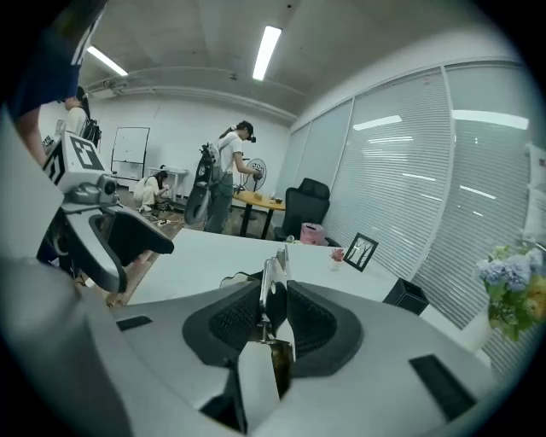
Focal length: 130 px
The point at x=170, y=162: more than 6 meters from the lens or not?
No.

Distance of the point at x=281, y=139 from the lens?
3.10 meters.

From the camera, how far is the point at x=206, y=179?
1.26 meters.

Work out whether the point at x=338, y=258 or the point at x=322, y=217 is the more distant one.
The point at x=322, y=217.

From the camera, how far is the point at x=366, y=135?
0.99 meters.

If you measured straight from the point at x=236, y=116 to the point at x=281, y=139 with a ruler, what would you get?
1.30 meters.

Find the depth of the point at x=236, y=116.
2.72 meters.

